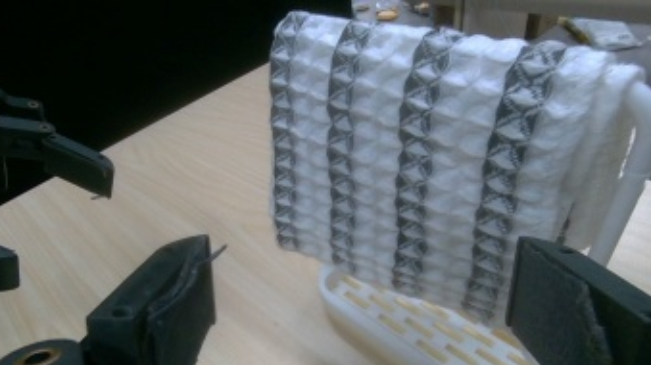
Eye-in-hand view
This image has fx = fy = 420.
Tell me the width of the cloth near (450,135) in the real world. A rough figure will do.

14cm wide.

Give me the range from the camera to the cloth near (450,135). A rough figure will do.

Roughly 15cm from the viewpoint.

